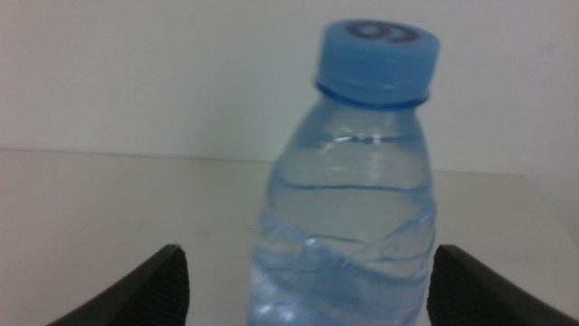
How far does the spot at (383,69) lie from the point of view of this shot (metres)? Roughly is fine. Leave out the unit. 0.31
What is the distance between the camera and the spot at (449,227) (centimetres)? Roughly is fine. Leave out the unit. 30
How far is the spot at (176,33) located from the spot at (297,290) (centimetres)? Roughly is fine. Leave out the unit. 20
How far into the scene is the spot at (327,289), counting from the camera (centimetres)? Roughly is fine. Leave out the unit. 25
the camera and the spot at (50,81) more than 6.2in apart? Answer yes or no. Yes.
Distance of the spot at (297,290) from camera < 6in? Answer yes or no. No.
